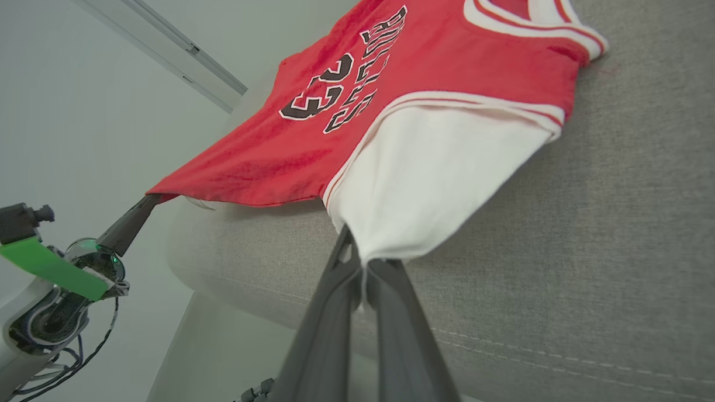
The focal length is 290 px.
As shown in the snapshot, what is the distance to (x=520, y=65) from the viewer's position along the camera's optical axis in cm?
14.6

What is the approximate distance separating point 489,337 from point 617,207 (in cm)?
8.3

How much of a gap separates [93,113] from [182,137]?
24.4 centimetres

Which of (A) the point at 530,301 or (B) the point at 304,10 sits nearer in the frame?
(A) the point at 530,301

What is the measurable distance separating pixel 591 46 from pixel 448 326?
16.2 centimetres

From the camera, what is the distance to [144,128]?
0.90 metres

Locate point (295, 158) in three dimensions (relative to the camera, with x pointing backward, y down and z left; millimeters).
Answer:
(-277, -41, 60)

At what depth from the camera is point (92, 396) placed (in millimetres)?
781

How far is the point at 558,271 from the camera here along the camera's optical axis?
0.420 ft

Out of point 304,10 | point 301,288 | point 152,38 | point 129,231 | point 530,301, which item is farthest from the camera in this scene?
point 152,38

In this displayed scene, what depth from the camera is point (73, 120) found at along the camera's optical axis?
77.4 centimetres

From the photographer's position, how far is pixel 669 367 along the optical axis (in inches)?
3.97

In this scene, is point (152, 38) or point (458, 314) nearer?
point (458, 314)

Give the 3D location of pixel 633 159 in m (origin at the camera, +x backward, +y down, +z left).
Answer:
(-0.119, -0.017, -0.117)

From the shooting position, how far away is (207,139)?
1.03m

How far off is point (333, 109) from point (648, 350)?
0.905 feet

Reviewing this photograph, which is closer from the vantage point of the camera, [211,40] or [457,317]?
[457,317]

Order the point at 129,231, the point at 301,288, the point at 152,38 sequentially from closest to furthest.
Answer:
1. the point at 301,288
2. the point at 129,231
3. the point at 152,38

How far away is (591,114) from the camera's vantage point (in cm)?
13.5

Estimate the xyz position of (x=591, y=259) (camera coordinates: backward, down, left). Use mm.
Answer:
(-120, 25, -99)

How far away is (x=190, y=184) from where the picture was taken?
306 millimetres

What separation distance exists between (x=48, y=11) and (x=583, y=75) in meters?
1.25

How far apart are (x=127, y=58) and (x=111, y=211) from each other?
0.49 meters
